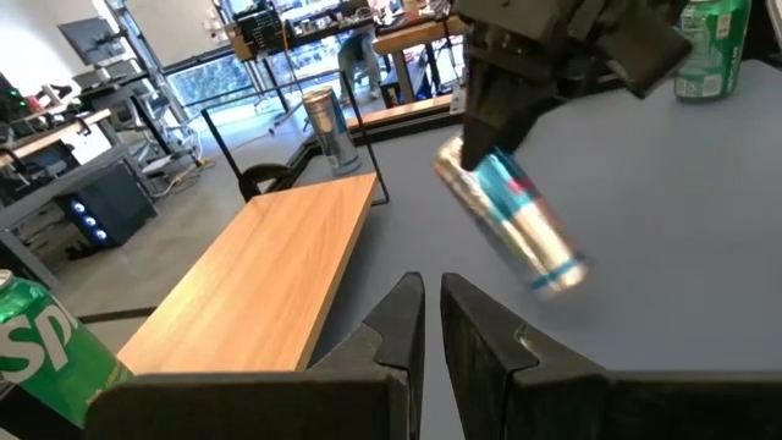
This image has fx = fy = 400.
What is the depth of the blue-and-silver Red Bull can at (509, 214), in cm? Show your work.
Real span ≈ 4.0 cm
Edges: (492, 229), (538, 191)
Span in the image = √((538 - 492)² + (229 - 191)²) = 60 px
Depth = focal length · real span / span in the image = 400 · 4.0 / 60 = 26.7 cm
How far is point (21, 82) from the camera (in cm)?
308.4
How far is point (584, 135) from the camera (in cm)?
53.7
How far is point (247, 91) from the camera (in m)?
4.05
